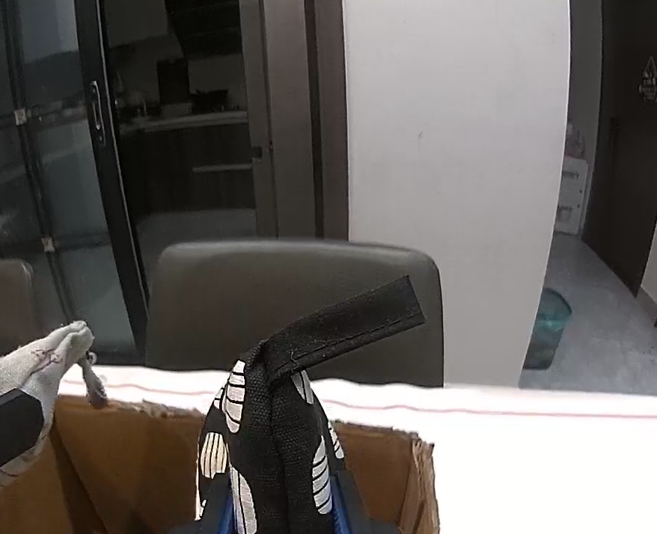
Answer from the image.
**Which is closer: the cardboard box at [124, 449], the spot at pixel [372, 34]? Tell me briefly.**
I'd say the cardboard box at [124, 449].

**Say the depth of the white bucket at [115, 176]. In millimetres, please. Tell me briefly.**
I can't see the white bucket here.

